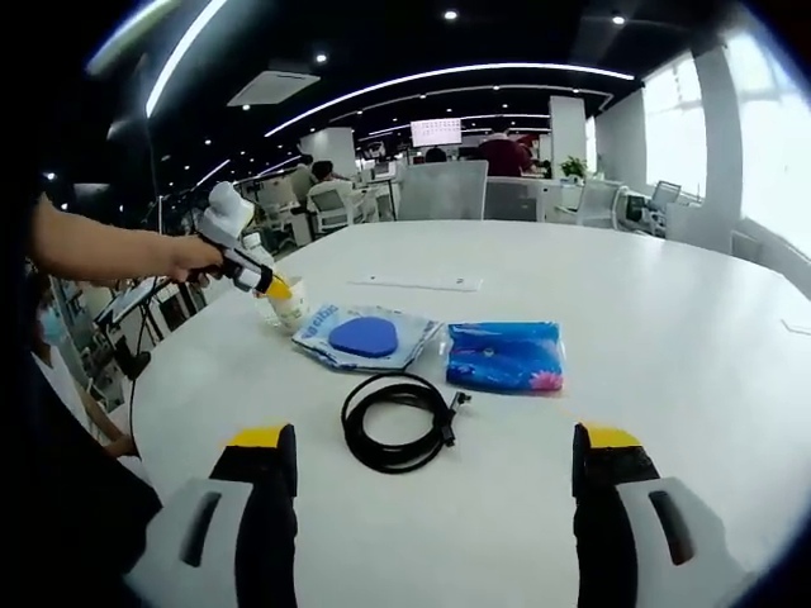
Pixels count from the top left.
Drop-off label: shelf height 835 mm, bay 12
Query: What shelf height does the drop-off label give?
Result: 835 mm
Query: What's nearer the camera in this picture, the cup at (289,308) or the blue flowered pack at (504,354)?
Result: blue flowered pack
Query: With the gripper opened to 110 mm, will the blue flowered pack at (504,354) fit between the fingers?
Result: yes
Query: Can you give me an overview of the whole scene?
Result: This is an open office with a dark ceiling, bright strip lights and large windows on the right. A big white table fills the foreground, holding some everyday items, and a hand holds a gripper device at its left side. Behind the table there are chairs, desks and a few people, with a lit screen further back.
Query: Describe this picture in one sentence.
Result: A gripper camera looks over a white table with several small items on it, while a person's hand reaches in from the left holding another gripper.
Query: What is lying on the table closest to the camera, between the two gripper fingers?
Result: A coiled black cable
